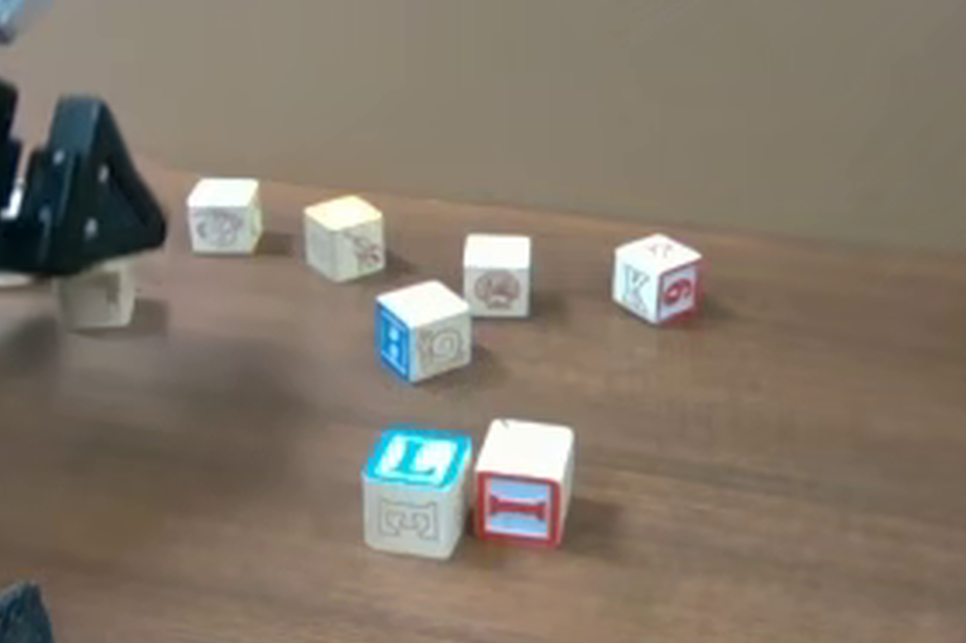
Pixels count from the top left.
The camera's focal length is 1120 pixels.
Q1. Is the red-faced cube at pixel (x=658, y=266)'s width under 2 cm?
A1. No.

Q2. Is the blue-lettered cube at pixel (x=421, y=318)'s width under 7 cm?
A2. Yes.

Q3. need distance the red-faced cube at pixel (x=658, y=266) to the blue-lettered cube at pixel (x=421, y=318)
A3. 11.9 cm.

